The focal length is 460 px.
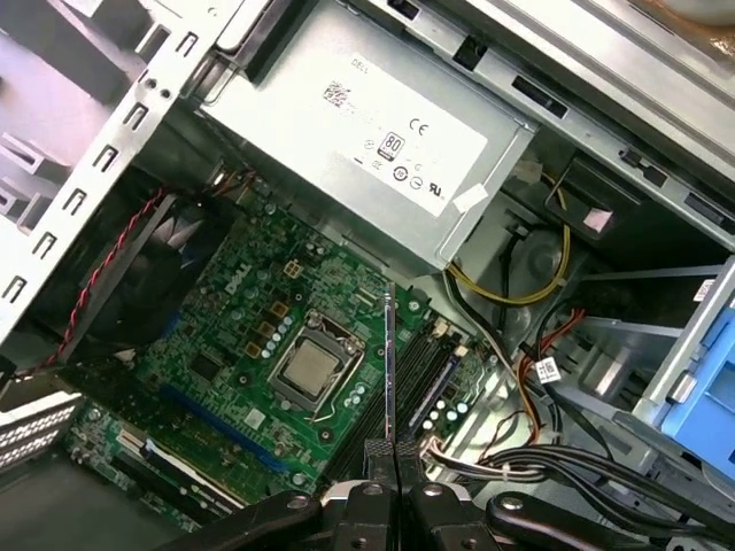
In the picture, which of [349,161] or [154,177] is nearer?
[349,161]

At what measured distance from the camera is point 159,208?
0.203 m

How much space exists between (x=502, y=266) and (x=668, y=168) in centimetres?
16.7

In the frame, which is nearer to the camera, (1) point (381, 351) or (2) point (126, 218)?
(2) point (126, 218)

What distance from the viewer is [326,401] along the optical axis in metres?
0.341

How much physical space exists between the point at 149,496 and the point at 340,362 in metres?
0.176

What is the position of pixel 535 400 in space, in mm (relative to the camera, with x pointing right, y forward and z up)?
(131, 348, -92)

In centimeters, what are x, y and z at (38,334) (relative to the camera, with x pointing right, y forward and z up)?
(-14.7, 20.3, -2.4)

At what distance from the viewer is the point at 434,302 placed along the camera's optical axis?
1.164 ft

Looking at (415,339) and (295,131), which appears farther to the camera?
(415,339)

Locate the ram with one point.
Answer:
(389, 357)

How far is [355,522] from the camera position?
0.305 ft

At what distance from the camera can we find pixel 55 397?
11.72 inches

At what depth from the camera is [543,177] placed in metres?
0.282

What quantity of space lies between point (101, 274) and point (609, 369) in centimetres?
34.9

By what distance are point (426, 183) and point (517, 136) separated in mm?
47

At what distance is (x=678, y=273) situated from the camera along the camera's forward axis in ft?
0.797

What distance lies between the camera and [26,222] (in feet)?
1.050
